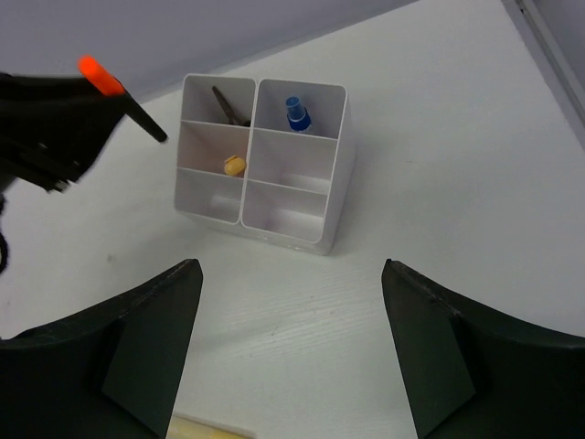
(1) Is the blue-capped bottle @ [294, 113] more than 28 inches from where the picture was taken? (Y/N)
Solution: N
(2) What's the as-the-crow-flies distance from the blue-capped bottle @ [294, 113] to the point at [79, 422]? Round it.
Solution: Approximately 13 inches
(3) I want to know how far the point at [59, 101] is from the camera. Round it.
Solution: Approximately 11 inches
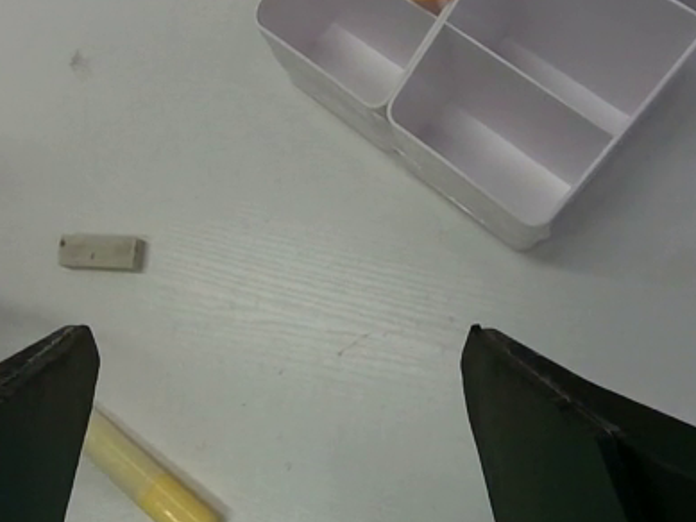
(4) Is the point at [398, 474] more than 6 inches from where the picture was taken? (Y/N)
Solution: Y
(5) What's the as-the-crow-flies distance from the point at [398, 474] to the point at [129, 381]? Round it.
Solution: Approximately 7 inches
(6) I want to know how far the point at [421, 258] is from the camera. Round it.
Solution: Approximately 16 inches
